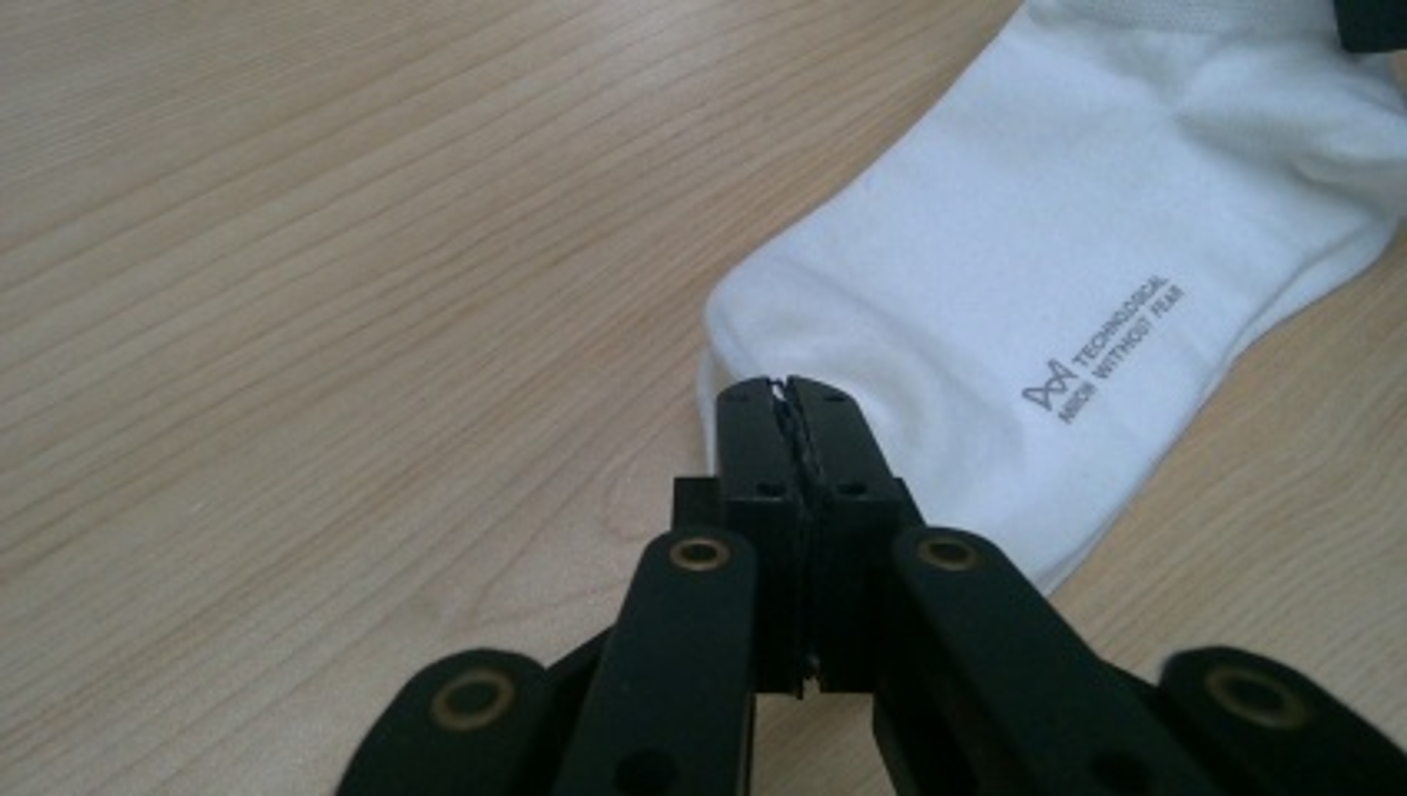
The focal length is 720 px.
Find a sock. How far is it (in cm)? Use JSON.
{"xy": [1139, 190], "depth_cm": 16.2}
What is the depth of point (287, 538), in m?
0.134
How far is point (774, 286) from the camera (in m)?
0.141
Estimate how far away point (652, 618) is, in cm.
6.4
